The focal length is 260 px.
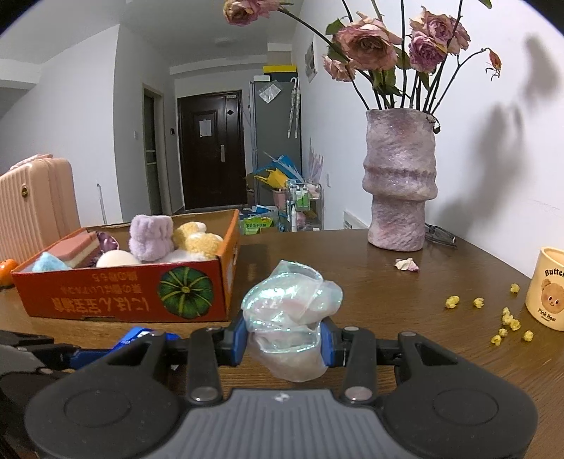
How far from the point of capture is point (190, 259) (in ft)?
1.015

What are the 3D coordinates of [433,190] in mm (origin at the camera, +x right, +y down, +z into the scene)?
(253, -108, 379)

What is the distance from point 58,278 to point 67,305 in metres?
0.038

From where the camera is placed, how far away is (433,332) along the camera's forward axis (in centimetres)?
22.6

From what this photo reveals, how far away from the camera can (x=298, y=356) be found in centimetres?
11.8

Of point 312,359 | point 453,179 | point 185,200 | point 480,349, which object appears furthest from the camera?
point 185,200

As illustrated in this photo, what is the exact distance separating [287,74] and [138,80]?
6.316 ft

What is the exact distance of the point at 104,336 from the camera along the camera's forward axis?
0.229 metres

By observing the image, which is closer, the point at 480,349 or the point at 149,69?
the point at 480,349

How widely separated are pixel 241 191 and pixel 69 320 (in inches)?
184.33

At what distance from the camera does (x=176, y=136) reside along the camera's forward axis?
4140mm

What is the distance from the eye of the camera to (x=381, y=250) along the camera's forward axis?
0.438m

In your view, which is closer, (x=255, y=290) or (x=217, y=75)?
(x=255, y=290)

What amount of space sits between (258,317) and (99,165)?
302.3 centimetres

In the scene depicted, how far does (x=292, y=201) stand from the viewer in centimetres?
199.0

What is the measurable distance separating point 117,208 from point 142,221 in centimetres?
272.3

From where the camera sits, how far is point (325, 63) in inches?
15.72

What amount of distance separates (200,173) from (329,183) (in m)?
3.473

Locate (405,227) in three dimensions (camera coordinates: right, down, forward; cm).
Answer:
(20.8, -4.7, 41.0)

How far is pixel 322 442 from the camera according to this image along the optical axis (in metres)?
0.041

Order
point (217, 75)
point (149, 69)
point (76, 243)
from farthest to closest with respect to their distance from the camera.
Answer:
1. point (217, 75)
2. point (149, 69)
3. point (76, 243)

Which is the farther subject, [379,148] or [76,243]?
[379,148]

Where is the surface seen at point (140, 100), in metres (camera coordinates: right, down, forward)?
(-1.857, -2.023, 2.623)
